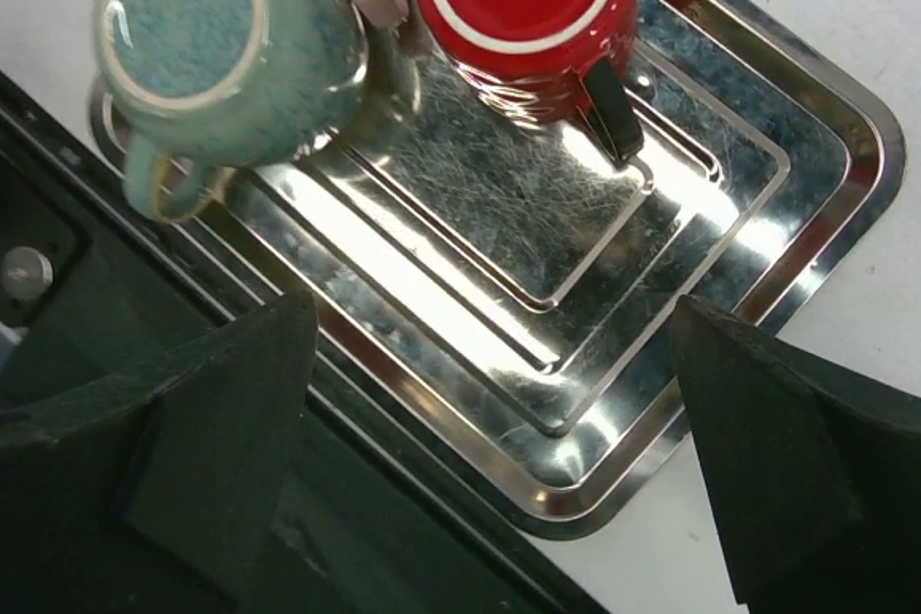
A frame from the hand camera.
If the image is split into two equal columns numbered 0 and 1 from the left, which holds the mug at pixel [231, 42], column 0 or column 1? column 0
Does moving the mug at pixel [231, 42] to the image centre require increasing its x-coordinate? yes
